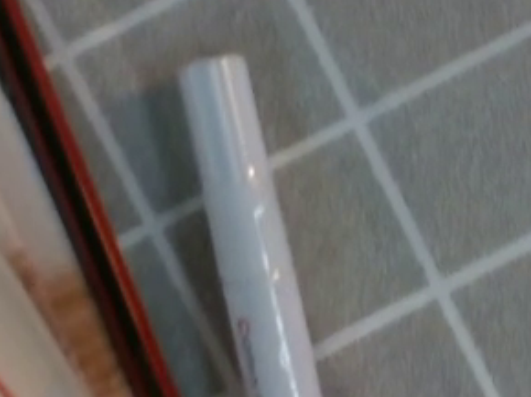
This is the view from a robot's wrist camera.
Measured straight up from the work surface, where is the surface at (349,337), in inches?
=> It's 0.0in up.
